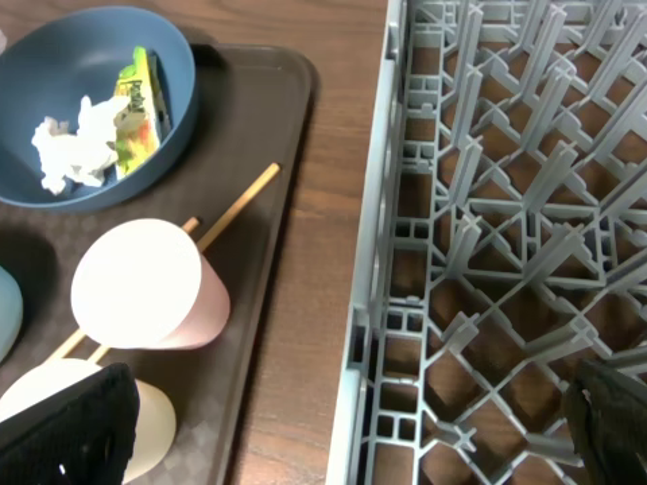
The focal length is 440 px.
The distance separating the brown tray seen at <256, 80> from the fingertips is 14.5 inches.
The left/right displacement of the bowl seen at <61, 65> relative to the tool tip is 10.4 inches left.
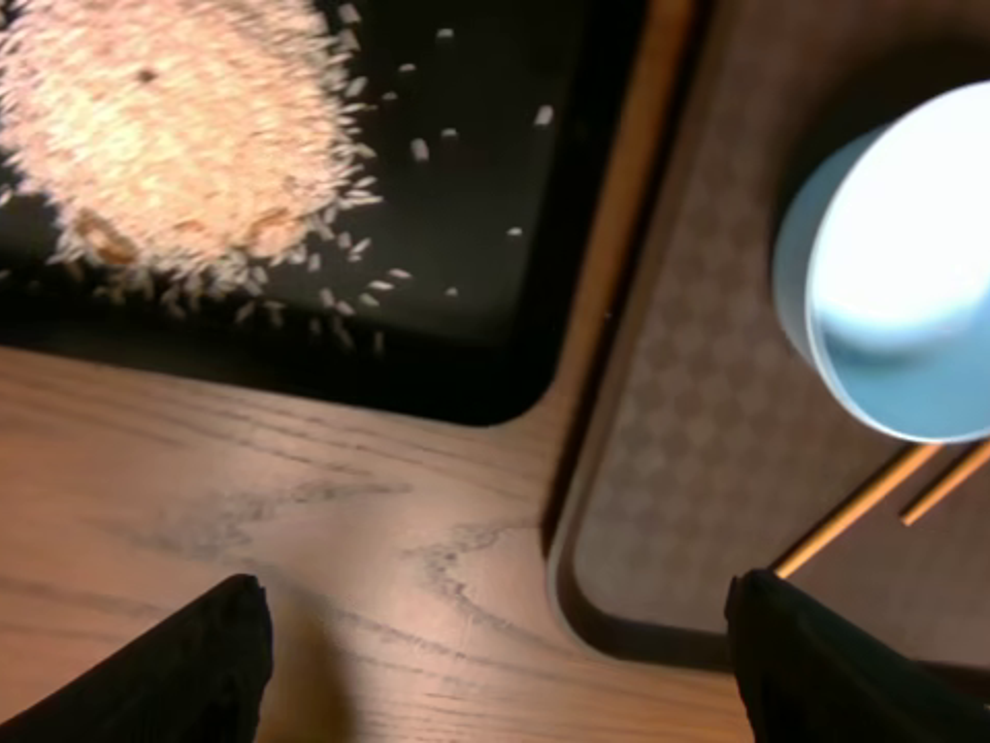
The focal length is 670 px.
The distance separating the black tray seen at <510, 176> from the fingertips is 6.9 inches.
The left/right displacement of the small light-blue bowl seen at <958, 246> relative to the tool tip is 7.3 inches right.
